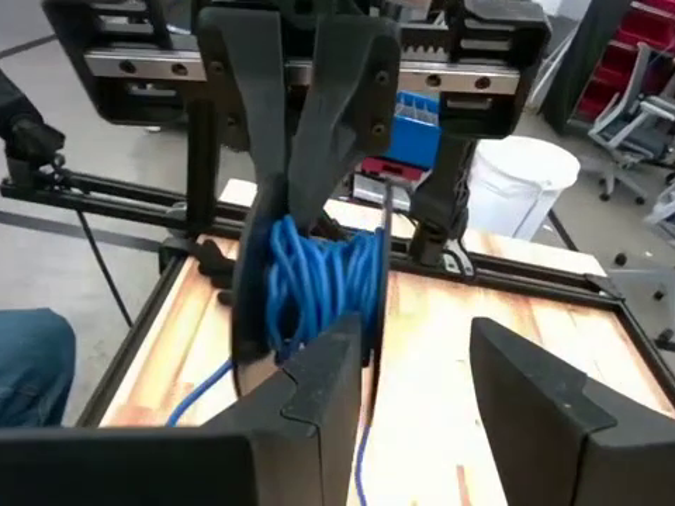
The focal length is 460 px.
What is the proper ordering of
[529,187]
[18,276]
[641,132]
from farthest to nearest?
[641,132]
[529,187]
[18,276]

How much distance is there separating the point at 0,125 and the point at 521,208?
1.69 meters

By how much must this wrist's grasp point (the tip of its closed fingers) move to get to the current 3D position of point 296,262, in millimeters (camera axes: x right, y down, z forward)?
(-31, -17, 15)

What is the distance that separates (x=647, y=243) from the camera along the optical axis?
2.79 meters

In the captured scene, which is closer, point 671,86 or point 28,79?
point 28,79

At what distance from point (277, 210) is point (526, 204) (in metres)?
1.85

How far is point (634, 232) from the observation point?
289.2 centimetres

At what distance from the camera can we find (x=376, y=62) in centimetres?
16.1

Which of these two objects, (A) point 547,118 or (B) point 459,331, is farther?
(A) point 547,118

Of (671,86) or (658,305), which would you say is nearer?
(658,305)

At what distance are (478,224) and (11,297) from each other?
1.71 metres

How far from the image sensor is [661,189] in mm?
3546

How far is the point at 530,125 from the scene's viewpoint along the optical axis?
4.21 meters

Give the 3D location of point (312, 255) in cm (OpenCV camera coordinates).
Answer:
(-0.6, 0.1, 12.3)

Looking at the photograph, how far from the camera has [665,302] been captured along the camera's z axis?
2238 mm

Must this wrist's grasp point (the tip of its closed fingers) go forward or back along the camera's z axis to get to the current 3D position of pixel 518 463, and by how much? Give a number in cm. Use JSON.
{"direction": "back", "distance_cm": 3.2}

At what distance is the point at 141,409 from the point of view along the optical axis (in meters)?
0.47

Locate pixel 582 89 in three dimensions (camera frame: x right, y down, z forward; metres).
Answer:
(2.216, -1.481, 3.921)

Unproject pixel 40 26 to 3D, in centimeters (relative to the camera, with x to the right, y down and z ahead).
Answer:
(-215.6, -165.4, 349.0)

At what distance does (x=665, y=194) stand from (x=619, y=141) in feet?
3.99

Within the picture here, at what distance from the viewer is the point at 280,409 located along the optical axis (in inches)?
2.46

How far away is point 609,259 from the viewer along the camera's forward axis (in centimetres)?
253.1

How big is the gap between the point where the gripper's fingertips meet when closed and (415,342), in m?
0.53

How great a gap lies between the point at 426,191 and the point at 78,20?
21.04 inches

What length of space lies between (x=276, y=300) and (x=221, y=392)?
0.42 metres

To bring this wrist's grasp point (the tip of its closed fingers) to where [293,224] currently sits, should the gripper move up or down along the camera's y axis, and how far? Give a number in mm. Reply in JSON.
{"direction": "up", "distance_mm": 27}

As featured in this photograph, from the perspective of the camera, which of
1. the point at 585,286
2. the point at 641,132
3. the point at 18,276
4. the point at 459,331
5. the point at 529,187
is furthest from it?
the point at 641,132
